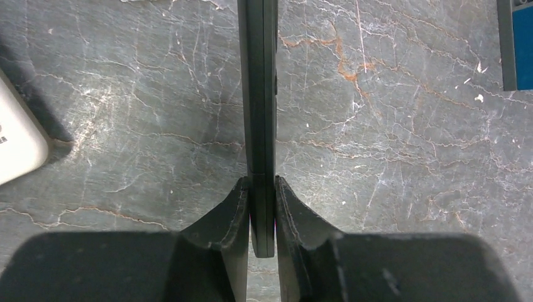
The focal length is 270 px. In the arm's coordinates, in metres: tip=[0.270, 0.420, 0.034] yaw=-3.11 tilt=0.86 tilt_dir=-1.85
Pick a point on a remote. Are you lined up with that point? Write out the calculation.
Remote: at (24, 141)
Spot straight below the gripper: (252, 177)
Gap right in the image ≈ -0.103 m
Gap up in the image ≈ 0.025 m
Image right, in the arm's axes = (cos(yaw), sin(yaw)) = (cos(-3.11), sin(-3.11)) = (-1.000, -0.032)
Image up, in the arm's axes = (-sin(yaw), cos(yaw)) = (0.032, -1.000)
Move = gap right · image right + gap up · image up = -0.103 · (-1.000, -0.032) + 0.025 · (0.032, -1.000) = (0.104, -0.022) m
Target = tip + move = (0.270, 0.420) + (0.104, -0.022) = (0.374, 0.398) m
Length of the move = √(0.104² + (-0.022)²) = 0.106 m
Lined up (within 0.02 m)? 0.106 ≥ 0.02, so no
